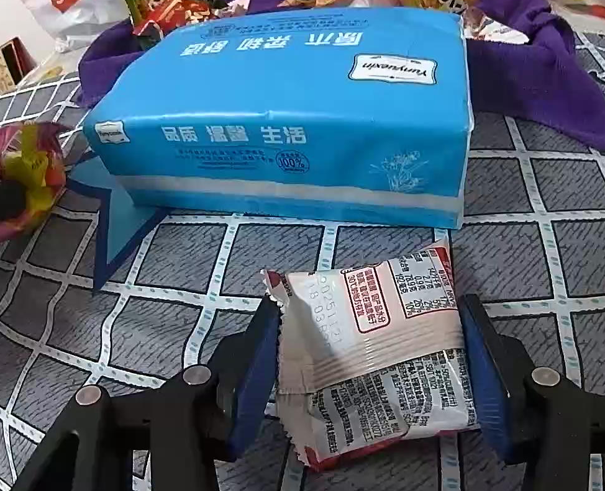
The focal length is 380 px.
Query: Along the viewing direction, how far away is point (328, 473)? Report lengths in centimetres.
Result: about 9.4 centimetres
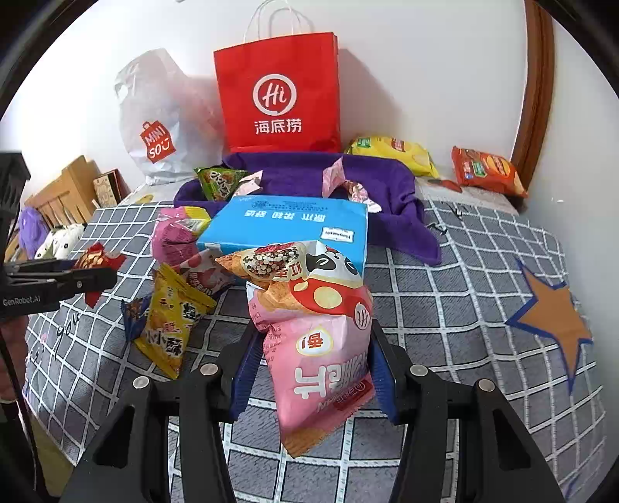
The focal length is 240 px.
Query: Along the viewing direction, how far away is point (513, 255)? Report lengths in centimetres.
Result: about 24.8 centimetres
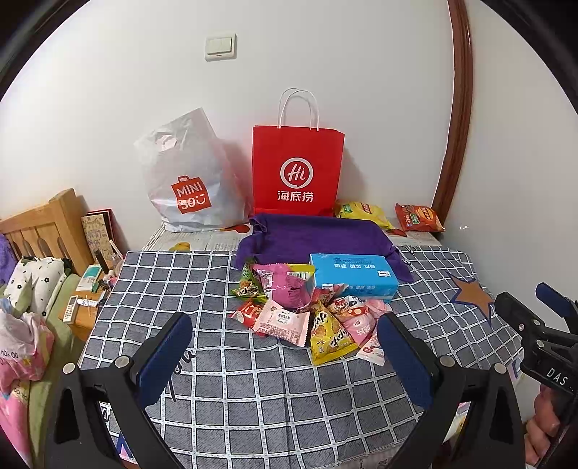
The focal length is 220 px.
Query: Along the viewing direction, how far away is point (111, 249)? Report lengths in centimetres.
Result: about 66.8 centimetres
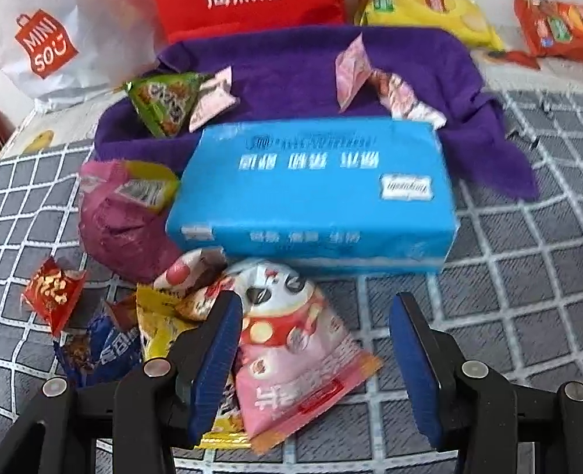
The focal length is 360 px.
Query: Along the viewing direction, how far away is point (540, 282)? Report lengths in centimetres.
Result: about 18.7 centimetres
